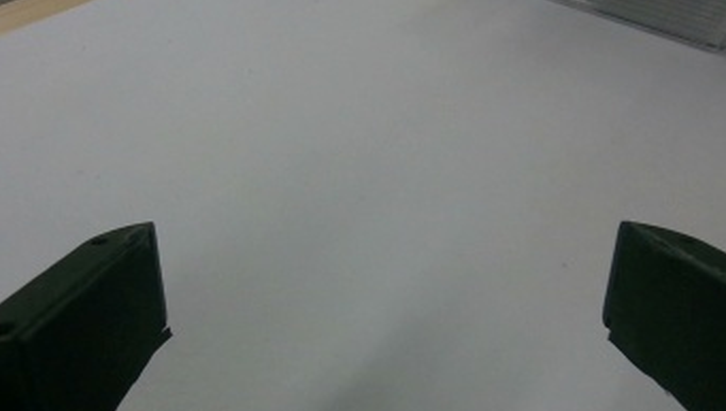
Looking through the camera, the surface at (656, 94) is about 27.2 cm away.
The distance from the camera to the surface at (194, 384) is 15.5 cm.
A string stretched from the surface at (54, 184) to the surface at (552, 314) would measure 22.5 cm.
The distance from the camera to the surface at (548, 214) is 21.2 cm.
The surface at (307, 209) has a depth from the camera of 20.7 cm.
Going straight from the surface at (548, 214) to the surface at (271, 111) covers 15.0 cm.
